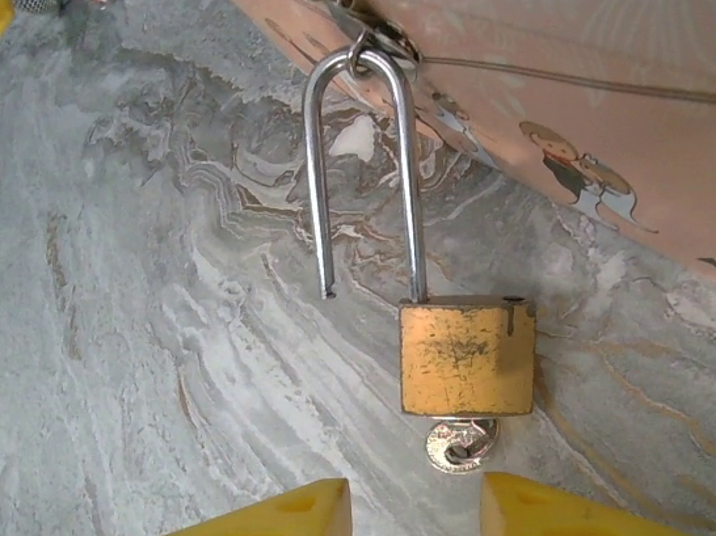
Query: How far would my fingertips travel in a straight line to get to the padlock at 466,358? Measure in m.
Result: 0.031 metres.
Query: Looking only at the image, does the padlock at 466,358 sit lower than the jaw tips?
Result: No.
